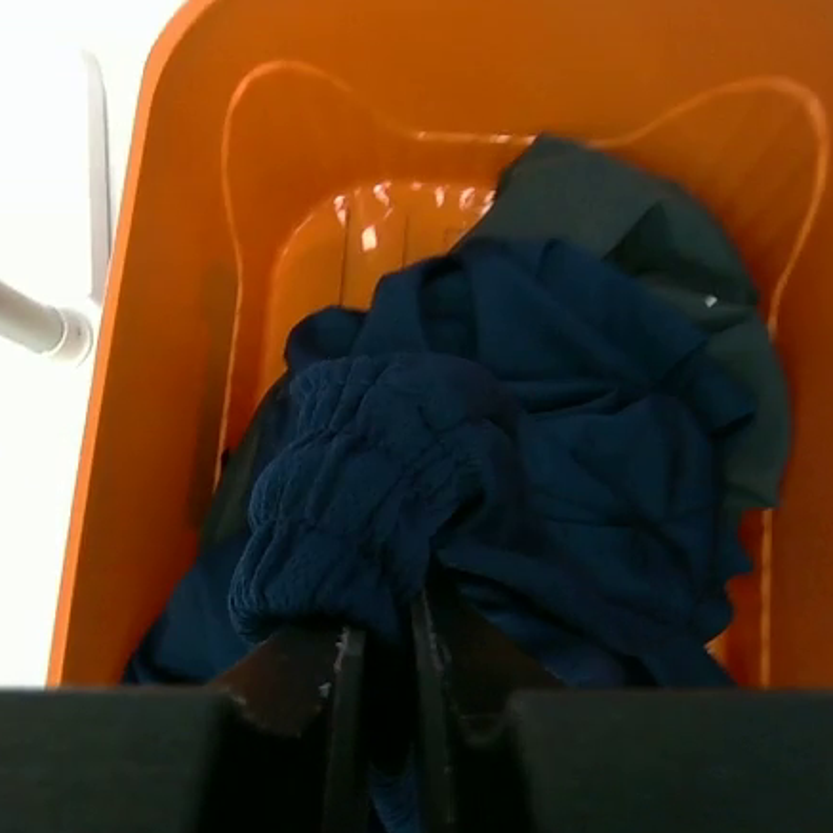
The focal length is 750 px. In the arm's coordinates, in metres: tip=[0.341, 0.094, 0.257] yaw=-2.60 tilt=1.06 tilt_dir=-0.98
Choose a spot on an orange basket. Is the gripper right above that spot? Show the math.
Orange basket: at (325, 142)
Going straight down, the gripper lands at: (389, 562)
Error right in the image ≈ -0.048 m
Error up in the image ≈ 0.212 m
Image right, in the arm's axes = (cos(yaw), sin(yaw)) = (cos(-2.60), sin(-2.60)) = (-0.857, -0.516)
Image up, in the arm's axes = (-sin(yaw), cos(yaw)) = (0.516, -0.857)
Move = error right × image right + error up × image up = -0.048 × (-0.857, -0.516) + 0.212 × (0.516, -0.857) = (0.151, -0.157) m
Target = tip + move = (0.341, 0.094) + (0.151, -0.157) = (0.492, -0.063) m
Length of the move = √(0.151² + (-0.157)²) = 0.218 m
Lined up (within 0.02 m)? 0.218 ≥ 0.02, so no
